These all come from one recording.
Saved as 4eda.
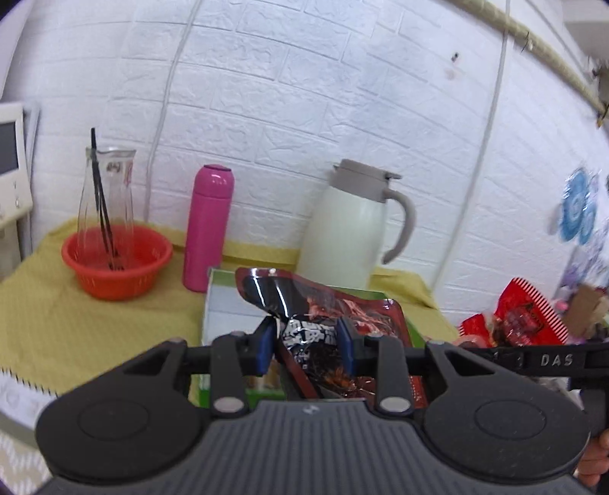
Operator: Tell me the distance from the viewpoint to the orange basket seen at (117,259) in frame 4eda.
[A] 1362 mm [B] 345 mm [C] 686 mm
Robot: B
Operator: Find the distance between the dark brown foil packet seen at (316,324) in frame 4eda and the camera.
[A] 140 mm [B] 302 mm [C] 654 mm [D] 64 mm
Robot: A
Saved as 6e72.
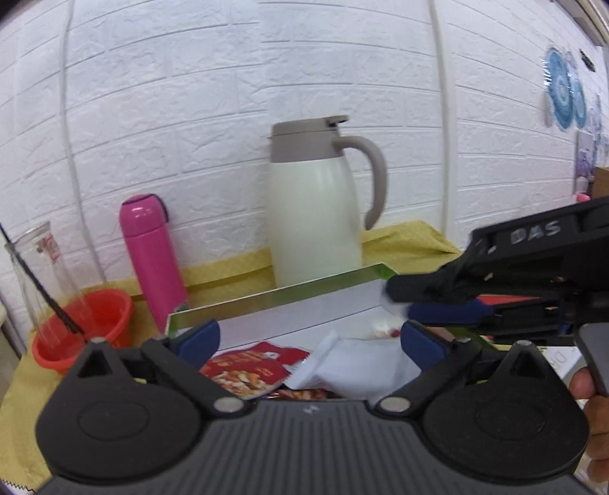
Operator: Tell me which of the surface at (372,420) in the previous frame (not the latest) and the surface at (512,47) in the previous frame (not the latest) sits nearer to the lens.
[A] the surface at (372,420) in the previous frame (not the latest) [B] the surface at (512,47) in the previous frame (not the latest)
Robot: A
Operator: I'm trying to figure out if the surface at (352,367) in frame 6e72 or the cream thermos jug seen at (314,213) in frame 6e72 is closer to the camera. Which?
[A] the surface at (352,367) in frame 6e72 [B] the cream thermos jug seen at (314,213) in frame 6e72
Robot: A
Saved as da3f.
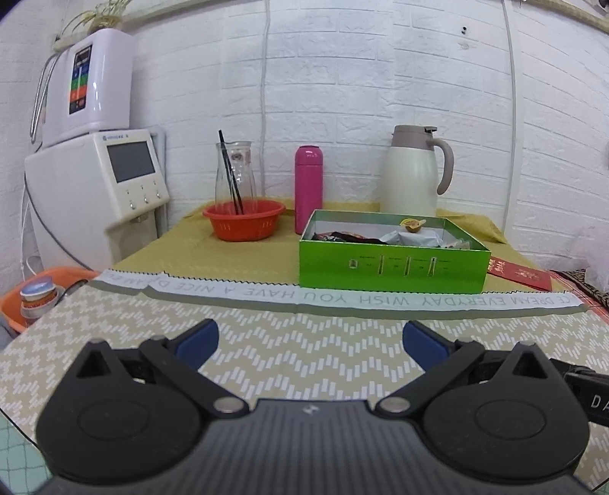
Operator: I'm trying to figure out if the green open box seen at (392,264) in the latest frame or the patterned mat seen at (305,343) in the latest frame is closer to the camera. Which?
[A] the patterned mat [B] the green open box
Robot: A
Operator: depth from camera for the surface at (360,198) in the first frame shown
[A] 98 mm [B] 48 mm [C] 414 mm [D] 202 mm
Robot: C
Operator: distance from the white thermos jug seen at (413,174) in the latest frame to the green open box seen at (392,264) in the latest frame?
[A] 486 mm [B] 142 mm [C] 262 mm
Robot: C
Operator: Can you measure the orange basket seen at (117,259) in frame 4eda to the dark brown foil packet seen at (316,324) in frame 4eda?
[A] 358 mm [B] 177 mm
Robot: A
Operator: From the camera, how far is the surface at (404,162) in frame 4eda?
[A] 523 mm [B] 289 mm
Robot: A
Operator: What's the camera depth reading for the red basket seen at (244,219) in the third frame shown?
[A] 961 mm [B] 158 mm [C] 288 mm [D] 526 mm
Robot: D
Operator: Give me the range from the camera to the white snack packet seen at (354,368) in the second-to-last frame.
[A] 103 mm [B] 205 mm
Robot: B
